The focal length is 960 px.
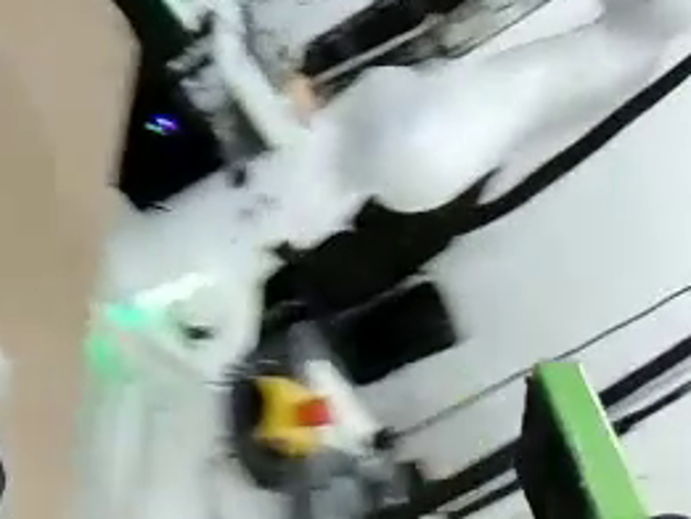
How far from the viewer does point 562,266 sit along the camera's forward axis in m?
3.718

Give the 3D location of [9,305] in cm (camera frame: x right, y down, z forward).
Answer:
(-18.8, 2.9, 51.8)

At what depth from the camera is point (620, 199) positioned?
376.4 cm

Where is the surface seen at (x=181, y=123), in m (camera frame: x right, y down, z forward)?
(-0.510, -0.421, 2.933)

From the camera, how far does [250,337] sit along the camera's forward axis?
1.094 metres

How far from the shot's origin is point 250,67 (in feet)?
7.588

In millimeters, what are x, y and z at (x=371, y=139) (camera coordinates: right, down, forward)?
(27, -120, 959)

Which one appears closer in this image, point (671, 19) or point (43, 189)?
point (43, 189)

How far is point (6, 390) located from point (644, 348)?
3.029 metres

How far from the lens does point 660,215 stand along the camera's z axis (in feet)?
11.791

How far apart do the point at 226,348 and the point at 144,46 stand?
3.896 feet

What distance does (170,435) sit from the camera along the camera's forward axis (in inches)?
38.21

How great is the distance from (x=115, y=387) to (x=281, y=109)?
154.6cm

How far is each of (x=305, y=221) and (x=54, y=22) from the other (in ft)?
1.099

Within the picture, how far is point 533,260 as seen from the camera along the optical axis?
3.820m

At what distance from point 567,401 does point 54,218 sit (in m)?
0.549

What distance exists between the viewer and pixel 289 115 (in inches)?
95.51

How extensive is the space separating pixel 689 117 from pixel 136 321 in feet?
11.140

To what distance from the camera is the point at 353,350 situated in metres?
2.856
